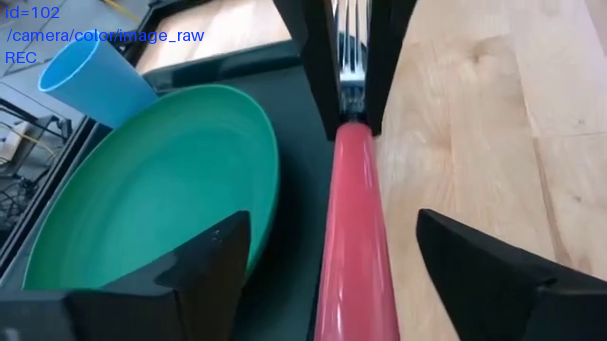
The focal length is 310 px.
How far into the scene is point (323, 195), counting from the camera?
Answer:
23.2 centimetres
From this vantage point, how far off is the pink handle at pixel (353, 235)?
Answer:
7.6 centimetres
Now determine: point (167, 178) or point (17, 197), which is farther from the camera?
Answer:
point (17, 197)
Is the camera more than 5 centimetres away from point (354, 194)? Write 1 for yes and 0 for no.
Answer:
1
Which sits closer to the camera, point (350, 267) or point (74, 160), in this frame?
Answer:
point (350, 267)
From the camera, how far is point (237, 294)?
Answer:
9.3 centimetres
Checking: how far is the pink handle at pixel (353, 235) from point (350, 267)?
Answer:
0.9 centimetres
